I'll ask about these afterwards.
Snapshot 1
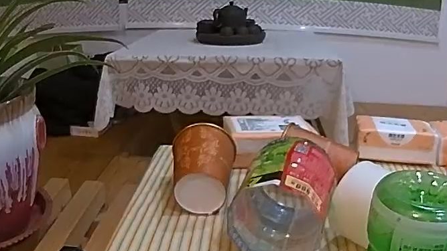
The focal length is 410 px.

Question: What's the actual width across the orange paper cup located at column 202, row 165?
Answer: 6.1 centimeters.

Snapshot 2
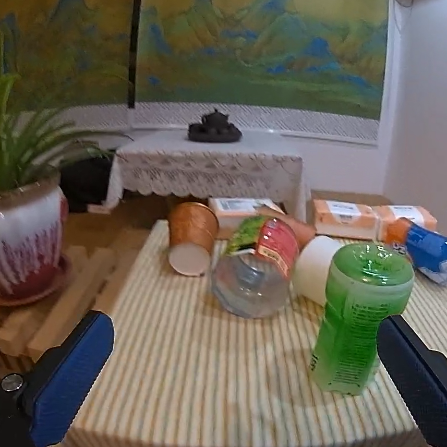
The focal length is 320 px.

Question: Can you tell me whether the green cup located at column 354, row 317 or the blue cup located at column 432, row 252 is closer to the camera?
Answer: The green cup.

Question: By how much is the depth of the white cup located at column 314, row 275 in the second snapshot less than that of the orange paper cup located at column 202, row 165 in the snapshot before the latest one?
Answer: 6.7 centimeters.

